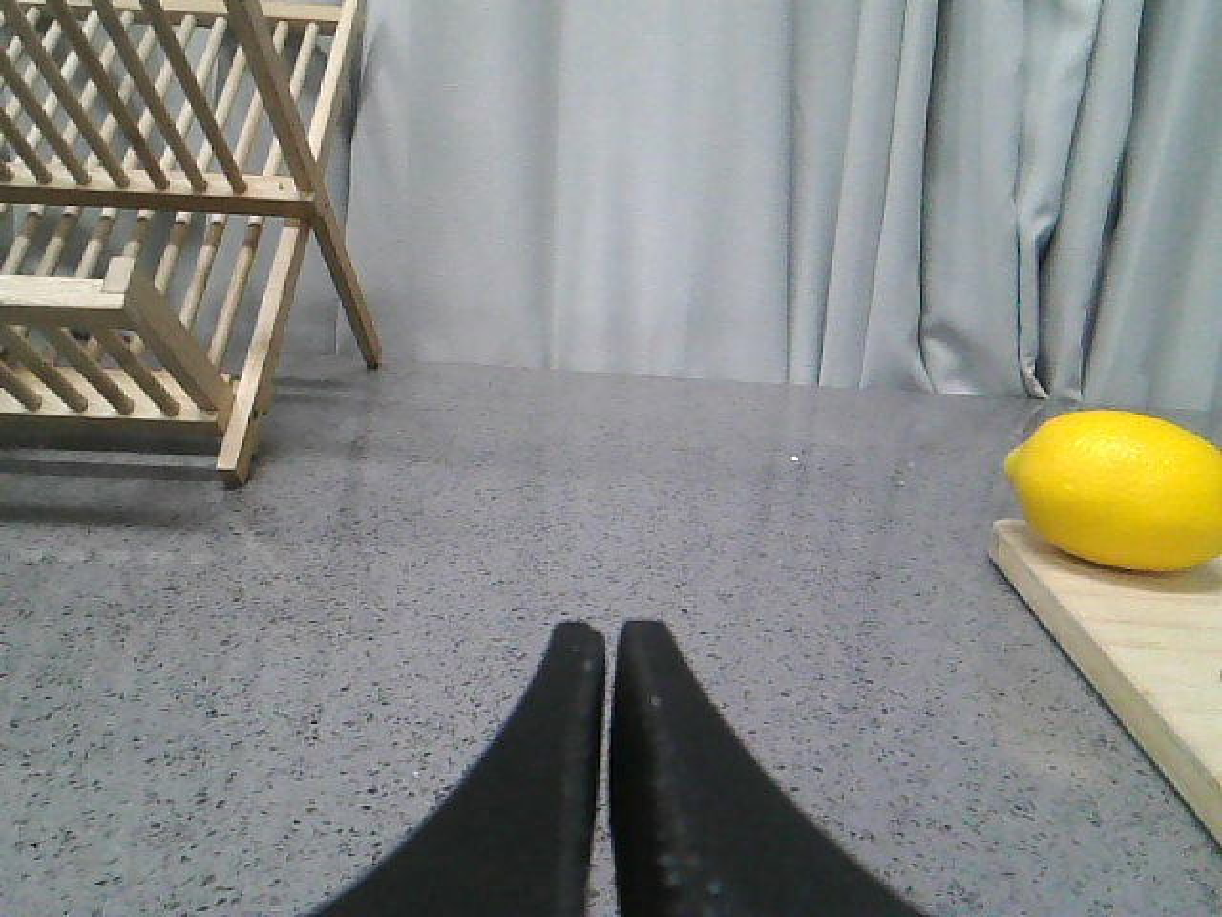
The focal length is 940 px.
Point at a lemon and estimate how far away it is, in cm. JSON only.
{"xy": [1117, 486], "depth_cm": 36.7}
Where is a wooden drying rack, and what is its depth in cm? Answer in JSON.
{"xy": [117, 190], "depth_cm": 54.9}
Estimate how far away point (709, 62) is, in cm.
70.3
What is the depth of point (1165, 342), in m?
0.768
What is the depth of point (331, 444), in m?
0.560
